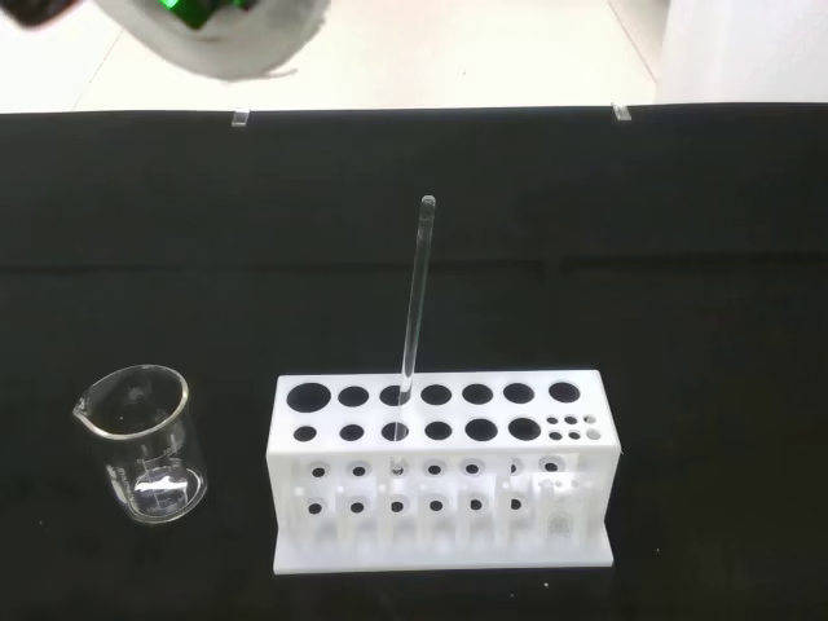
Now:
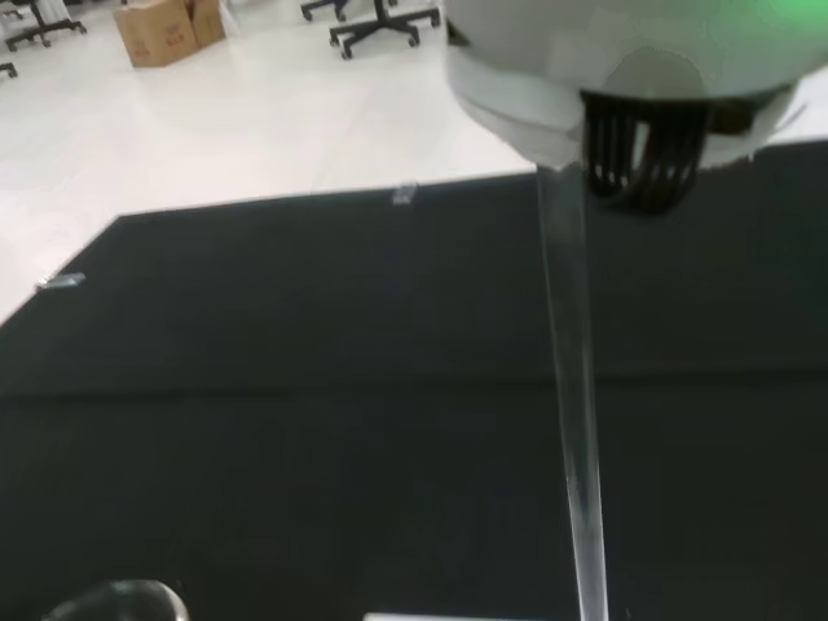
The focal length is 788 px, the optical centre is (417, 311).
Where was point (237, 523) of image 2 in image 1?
[159, 353]
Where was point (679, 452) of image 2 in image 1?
[436, 308]
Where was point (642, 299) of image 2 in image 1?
[418, 214]
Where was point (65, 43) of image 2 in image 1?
out of view
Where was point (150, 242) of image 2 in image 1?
[16, 140]
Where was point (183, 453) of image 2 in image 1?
[104, 310]
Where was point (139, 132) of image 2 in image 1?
out of view
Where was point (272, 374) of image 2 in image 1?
[160, 256]
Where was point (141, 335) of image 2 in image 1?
[38, 222]
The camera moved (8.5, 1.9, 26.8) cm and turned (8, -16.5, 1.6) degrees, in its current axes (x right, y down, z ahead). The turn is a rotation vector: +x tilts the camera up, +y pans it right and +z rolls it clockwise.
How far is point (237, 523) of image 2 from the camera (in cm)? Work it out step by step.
Match in image 1: (159, 353)
Lens distortion: small
Corrected for the turn = (159, 353) rotated by (-8, 16.5, -1.6) degrees = (395, 465)
Shift in x = 395 - 237 = 158 px
Pixels from centre = 395 - 417 = -22 px
Depth = (focal length × move right - pixels from centre × move ahead) / shift = (788 × 8.5 - (-22) × 26.8) / 158 = (6698 - (-589.6)) / 158 = 7287.6 / 158 = 46.1 cm
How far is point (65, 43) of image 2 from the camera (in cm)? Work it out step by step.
Match in image 1: out of view, so can't triangulate
Depth ≈ 627.4 cm
